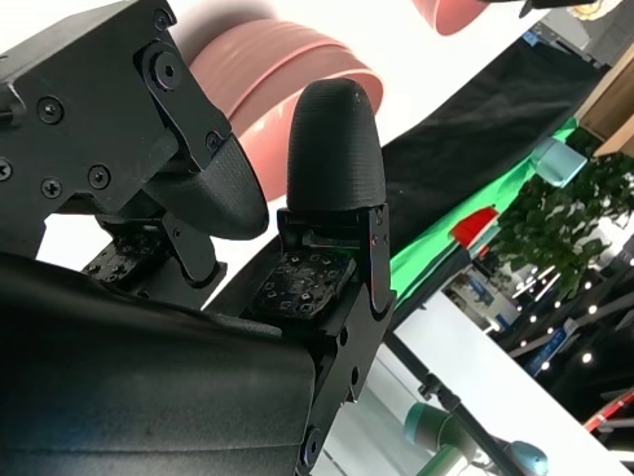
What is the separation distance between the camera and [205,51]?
0.899ft

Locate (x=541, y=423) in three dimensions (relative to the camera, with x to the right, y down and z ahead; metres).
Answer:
(0.833, 0.689, 1.883)

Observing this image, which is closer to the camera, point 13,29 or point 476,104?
point 13,29

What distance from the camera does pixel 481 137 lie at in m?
0.909

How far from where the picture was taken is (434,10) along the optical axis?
0.334 meters

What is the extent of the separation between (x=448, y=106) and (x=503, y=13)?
0.294 metres

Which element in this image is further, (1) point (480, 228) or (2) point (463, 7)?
(1) point (480, 228)

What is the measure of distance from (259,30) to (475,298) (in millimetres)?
5403

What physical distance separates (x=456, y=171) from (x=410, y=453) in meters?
1.198

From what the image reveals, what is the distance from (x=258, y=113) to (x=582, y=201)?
10.808ft

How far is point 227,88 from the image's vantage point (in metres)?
0.256

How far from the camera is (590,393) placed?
16.564 feet

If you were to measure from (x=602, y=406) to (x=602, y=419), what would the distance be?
13.6cm

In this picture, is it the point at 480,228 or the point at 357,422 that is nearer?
the point at 480,228

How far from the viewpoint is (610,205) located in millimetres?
3181

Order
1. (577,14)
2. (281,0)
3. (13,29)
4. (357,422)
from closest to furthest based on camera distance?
(13,29) → (281,0) → (577,14) → (357,422)

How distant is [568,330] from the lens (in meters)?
5.023

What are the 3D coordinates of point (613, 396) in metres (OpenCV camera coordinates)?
(2.802, 1.497, 4.754)

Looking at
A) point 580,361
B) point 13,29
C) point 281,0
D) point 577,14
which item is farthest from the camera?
point 580,361

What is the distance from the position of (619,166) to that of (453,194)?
267.3cm

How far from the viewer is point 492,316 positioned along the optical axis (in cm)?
534.5

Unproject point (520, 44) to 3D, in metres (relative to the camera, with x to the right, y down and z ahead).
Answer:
(0.392, -0.373, 0.958)

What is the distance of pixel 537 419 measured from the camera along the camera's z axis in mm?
1886
